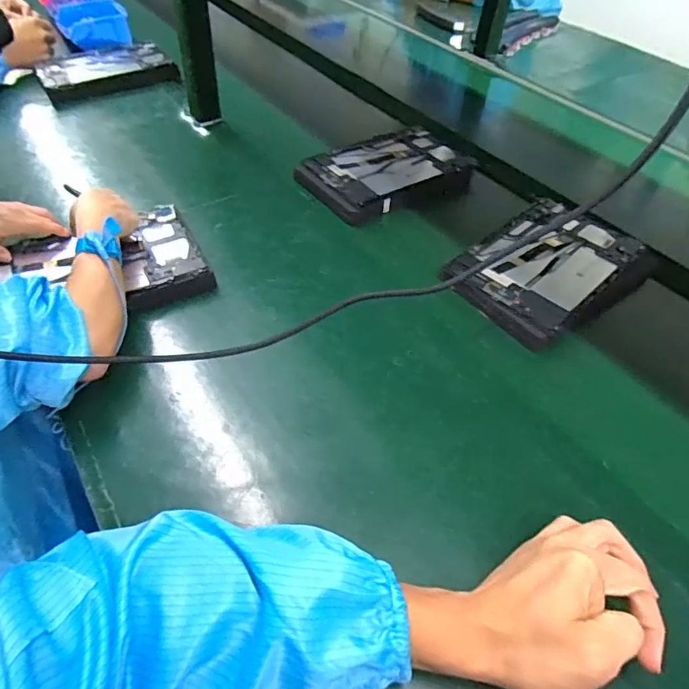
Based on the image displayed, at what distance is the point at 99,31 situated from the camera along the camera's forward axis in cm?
108.9

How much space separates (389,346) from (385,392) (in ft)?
0.21

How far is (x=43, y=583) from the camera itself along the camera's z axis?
29.0 cm

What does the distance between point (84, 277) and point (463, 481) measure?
401 millimetres

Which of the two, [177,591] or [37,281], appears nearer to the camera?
[177,591]

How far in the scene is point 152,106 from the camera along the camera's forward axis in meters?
0.92

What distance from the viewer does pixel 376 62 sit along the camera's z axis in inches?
69.21

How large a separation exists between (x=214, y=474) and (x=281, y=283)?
0.26m

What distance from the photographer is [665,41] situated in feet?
6.03

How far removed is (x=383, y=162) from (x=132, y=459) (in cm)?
56.5

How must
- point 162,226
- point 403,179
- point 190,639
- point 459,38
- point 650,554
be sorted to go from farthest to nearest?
point 459,38, point 403,179, point 162,226, point 650,554, point 190,639

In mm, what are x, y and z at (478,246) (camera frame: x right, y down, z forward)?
(173, -126, 641)

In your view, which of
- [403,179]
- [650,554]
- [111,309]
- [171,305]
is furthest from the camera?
[403,179]

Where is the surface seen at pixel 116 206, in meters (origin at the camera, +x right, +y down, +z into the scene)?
(-0.269, -0.163, 0.577)

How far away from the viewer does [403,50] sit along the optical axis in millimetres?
1769

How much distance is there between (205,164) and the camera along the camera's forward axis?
0.78 meters

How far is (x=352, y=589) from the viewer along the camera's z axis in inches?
11.97

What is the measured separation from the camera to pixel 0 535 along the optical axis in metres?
0.54

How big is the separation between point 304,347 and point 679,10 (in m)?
2.15

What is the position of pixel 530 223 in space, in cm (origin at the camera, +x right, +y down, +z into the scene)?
(25.5, -16.6, 68.3)

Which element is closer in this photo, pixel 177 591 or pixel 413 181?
pixel 177 591

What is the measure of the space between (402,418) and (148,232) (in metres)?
0.40
